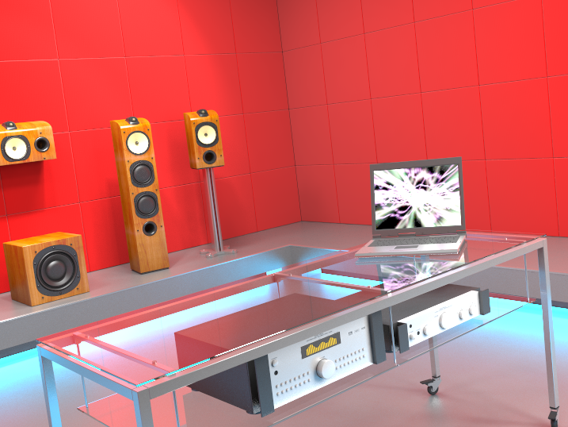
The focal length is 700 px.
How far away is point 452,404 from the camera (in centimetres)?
275

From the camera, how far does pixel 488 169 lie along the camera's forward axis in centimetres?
468

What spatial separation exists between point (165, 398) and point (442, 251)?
0.95m

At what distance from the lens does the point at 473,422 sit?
2579 millimetres

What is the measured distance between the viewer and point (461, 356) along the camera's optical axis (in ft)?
10.6

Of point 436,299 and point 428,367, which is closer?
point 436,299

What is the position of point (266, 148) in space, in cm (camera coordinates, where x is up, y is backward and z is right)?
(56, -603, -15)

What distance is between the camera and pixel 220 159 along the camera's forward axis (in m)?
5.05

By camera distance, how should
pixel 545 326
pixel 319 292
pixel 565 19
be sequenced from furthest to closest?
pixel 565 19, pixel 545 326, pixel 319 292

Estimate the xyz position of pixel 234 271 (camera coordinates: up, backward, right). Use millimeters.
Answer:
(-396, -4890, -344)

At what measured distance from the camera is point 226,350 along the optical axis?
5.13 ft

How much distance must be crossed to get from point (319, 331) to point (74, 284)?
297 centimetres

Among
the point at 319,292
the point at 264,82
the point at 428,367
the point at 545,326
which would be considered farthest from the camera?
the point at 264,82

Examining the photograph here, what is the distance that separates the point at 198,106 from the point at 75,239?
1695mm

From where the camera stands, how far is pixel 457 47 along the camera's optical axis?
4698 millimetres

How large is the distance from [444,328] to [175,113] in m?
3.78

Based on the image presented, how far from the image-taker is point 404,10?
499cm

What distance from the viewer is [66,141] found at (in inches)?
194

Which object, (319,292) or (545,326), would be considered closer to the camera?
(319,292)

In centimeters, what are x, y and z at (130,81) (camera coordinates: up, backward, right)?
(98, -521, -113)

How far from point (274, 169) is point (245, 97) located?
673 millimetres

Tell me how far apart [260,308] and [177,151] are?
148 inches
